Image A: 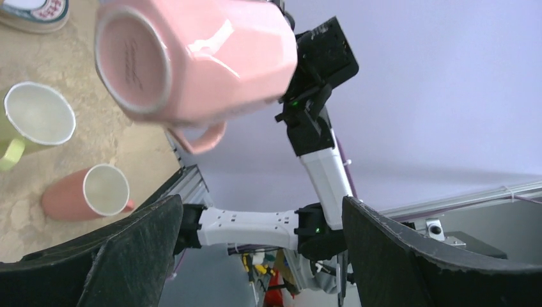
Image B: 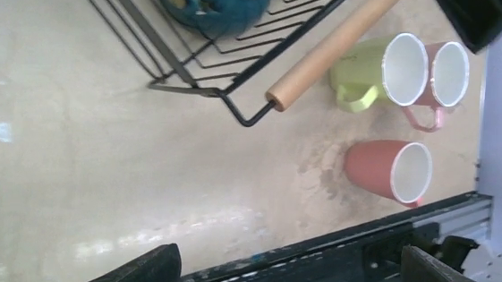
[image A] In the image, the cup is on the left.
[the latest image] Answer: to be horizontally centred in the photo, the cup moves left.
